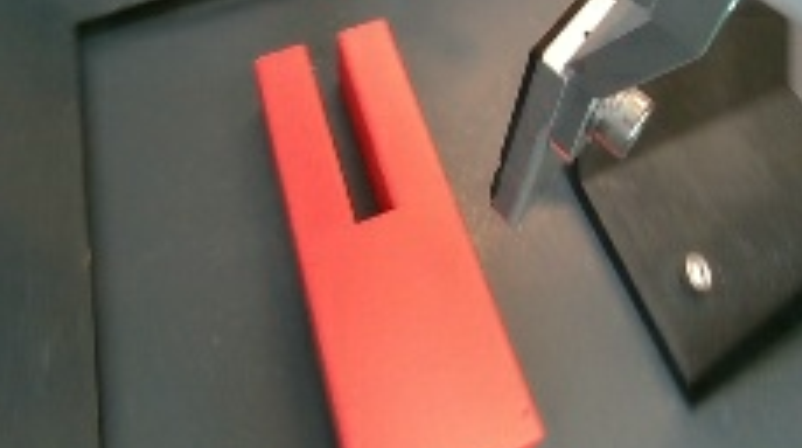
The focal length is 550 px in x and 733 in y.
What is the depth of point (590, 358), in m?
0.211
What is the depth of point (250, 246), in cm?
23.3
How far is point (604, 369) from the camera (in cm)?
21.0
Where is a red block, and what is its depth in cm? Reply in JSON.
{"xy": [429, 393], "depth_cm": 18.1}
